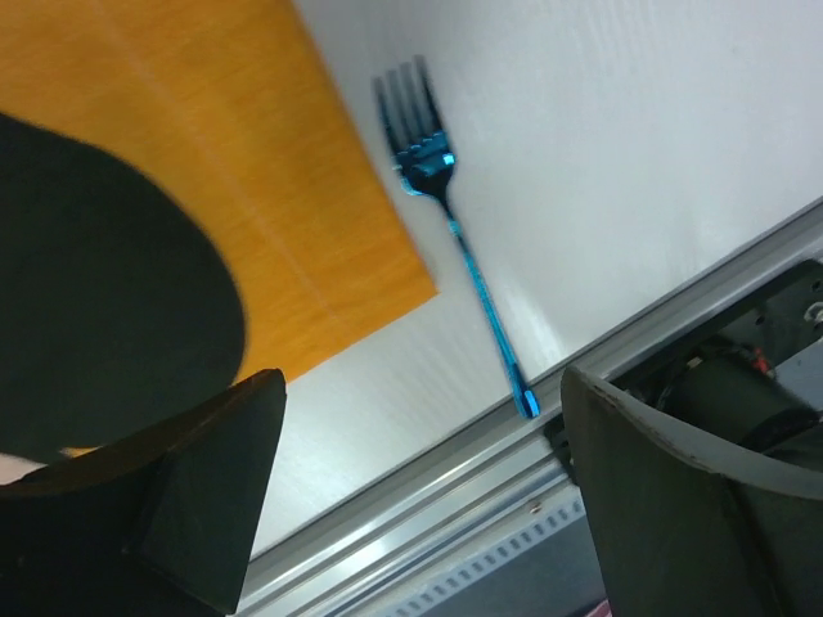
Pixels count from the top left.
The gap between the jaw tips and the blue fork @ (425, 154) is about 0.09 m.
